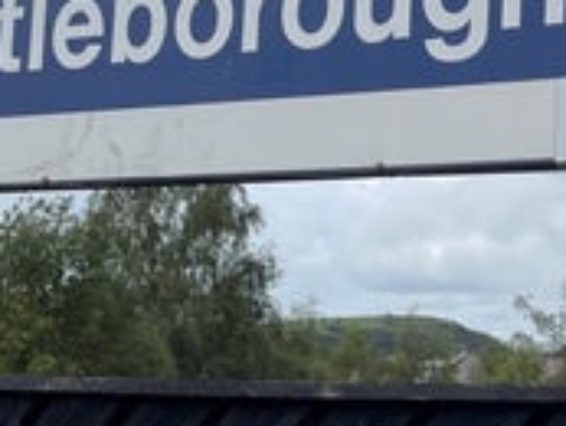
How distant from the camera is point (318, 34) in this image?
3.93m

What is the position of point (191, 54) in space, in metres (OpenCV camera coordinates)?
(-0.20, -0.35, 4.14)

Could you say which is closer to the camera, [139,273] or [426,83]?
[426,83]

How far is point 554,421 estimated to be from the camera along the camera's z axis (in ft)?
11.7

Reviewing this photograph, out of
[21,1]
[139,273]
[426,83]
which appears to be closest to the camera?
[426,83]

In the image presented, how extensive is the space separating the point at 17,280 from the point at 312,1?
49.0 metres

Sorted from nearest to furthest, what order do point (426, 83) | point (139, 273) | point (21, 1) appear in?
point (426, 83) < point (21, 1) < point (139, 273)

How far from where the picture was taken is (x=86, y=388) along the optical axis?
4.27m

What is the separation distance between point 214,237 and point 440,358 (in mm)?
13989

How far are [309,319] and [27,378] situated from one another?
63.4m

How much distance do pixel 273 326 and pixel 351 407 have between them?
59974mm

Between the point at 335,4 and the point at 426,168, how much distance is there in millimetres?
439

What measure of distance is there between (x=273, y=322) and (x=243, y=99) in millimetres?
59930

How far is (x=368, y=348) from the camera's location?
73.9m

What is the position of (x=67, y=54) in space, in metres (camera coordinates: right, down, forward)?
(-0.50, -0.37, 4.34)

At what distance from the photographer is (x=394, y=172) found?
3.79m

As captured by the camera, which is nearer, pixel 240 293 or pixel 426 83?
pixel 426 83

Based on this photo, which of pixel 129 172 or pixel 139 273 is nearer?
pixel 129 172

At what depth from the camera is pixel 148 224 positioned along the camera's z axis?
61.1m

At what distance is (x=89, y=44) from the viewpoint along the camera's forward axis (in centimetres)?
431

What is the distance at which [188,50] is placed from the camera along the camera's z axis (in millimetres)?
4143

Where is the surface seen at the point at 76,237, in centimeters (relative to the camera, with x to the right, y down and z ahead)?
(-596, 70, 5480)

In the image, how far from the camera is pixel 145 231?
200ft
